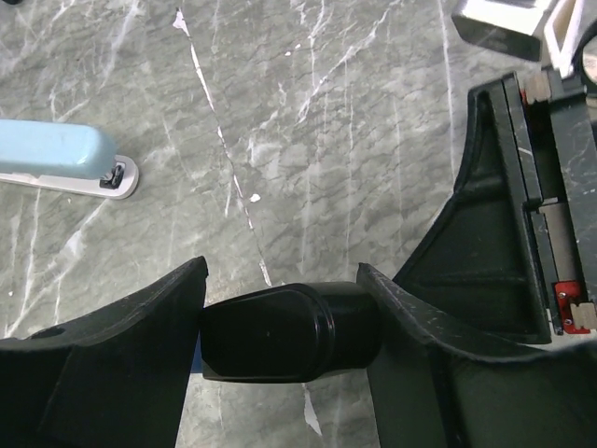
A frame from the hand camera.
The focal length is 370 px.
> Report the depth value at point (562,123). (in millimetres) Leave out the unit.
122
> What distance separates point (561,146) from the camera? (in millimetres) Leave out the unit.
122
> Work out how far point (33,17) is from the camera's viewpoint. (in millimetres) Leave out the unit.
286
